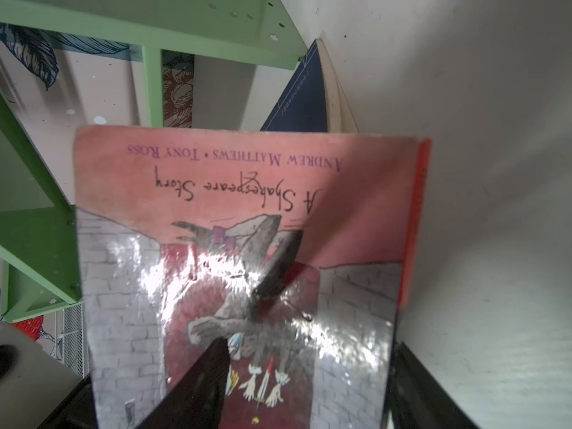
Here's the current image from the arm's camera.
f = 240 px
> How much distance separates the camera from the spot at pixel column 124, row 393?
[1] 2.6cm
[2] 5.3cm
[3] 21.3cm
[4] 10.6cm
4
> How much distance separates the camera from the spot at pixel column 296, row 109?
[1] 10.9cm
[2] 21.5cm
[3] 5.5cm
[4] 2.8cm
2
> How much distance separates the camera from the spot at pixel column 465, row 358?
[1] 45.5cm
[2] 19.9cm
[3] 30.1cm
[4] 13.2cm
4
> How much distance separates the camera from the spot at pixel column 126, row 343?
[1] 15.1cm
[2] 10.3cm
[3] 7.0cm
2
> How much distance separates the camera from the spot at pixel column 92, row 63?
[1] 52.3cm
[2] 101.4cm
1
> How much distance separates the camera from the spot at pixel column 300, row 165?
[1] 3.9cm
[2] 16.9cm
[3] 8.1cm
3
